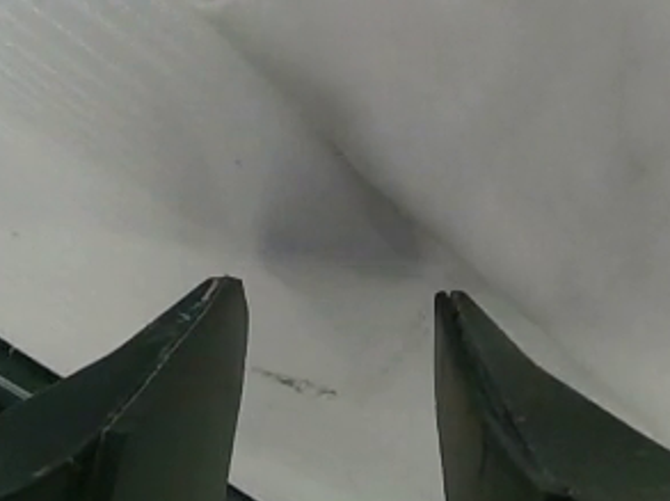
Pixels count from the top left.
Question: Looking at this photo, what's the depth of the surface at <252, 115> (mm)?
Answer: 144

Question: Let me know the depth of the surface at <474, 156>. In mm, please.
Answer: 142

Question: How far into the scene is the surface at <499, 383>, counting from the camera (mm)?
Answer: 100

Question: Work out how far the surface at <154, 248> is from the camera's viewpoint. In mm, please.
Answer: 165

Question: Which of the surface at <21, 351> or the surface at <35, 181> is the shorter distance from the camera?
Answer: surface at <35, 181>

Question: What's the range from the camera to the surface at <581, 454> (mm)?
Answer: 80

